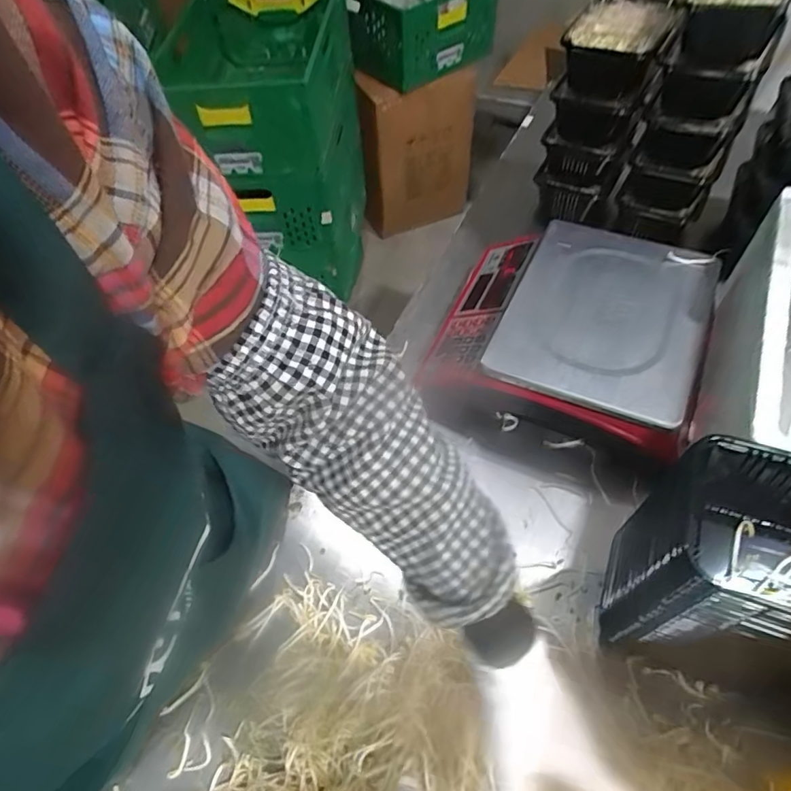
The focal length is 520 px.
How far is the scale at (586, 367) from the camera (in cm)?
67.1
